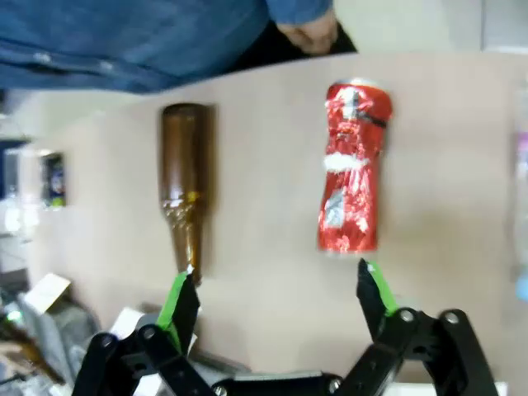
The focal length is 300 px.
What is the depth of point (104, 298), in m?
0.465
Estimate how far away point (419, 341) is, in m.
0.088
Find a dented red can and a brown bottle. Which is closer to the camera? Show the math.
Dented red can: pixel (351, 169), depth ≈ 21.5 cm
Brown bottle: pixel (183, 176), depth ≈ 29.5 cm
Compare the depths: 21.5 < 29.5
Closer: dented red can
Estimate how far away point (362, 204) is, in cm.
21.3
